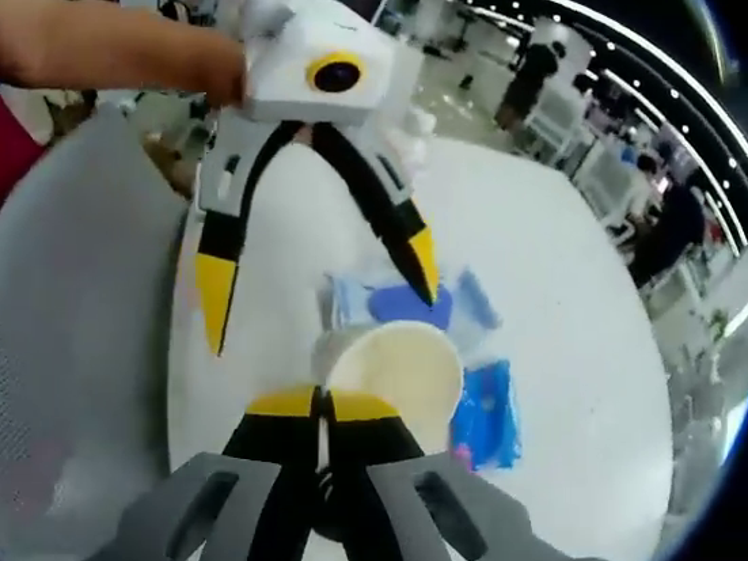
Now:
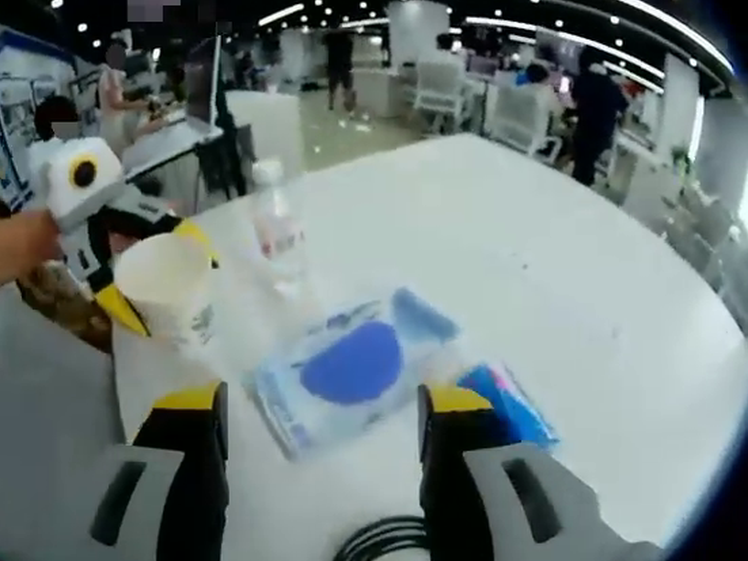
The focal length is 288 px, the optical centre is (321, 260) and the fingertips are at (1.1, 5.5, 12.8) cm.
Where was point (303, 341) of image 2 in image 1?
[380, 270]
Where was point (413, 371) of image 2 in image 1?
[454, 339]
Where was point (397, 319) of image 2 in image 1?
[457, 291]
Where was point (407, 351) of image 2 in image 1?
[456, 320]
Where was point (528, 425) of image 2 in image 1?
[508, 432]
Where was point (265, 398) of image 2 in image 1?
[336, 302]
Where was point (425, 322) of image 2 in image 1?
[477, 304]
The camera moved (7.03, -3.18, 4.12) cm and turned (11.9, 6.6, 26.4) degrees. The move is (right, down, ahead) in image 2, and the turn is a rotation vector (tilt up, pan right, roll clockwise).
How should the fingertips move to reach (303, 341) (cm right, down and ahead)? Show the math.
Match in image 1: (380, 270)
Lens distortion: small
Corrected for the turn = (380, 270) rotated by (-11.9, -6.6, -26.4) degrees = (360, 308)
Shift in x = 360 - 303 = 57 px
Pixels from centre = 360 - 321 = 39 px
Depth = (focal length * move right - pixels from centre * move ahead) / shift = (288 * 7.03 - 39 * 4.12) / 57 = (2024.64 - 160.68) / 57 = 1863.96 / 57 = 32.7 cm
Right of the camera ≈ -2.1 cm
Down from the camera ≈ 9.4 cm
Offset = (right, down, depth) - fingertips = (-2.1, 9.4, 32.7) - (1.1, 5.5, 12.8) = (-3.2, 3.9, 19.9) cm
Between the fingers? no
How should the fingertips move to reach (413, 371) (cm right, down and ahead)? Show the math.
Match in image 1: (454, 339)
Lens distortion: too large to triangulate
Depth by eye ≈ 27.0 cm
Right of the camera ≈ 9.5 cm
Down from the camera ≈ 11.4 cm
Offset = (right, down, depth) - fingertips = (9.5, 11.4, 27.0) - (1.1, 5.5, 12.8) = (8.4, 5.9, 14.2) cm
Between the fingers? no
